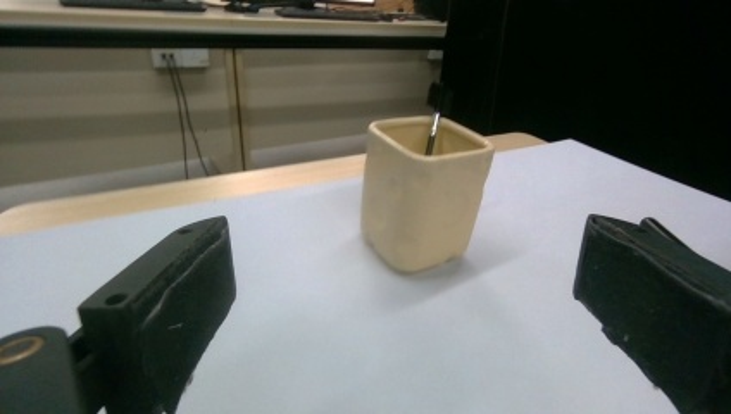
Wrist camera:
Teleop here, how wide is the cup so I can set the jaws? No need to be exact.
It's about 10cm across.
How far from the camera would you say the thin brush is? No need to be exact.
Its depth is about 33cm.
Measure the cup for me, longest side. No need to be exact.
13cm, roughly.
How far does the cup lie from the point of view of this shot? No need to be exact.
Somewhere near 27cm.
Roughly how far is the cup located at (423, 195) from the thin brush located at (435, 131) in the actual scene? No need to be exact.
Best guess: 8cm.
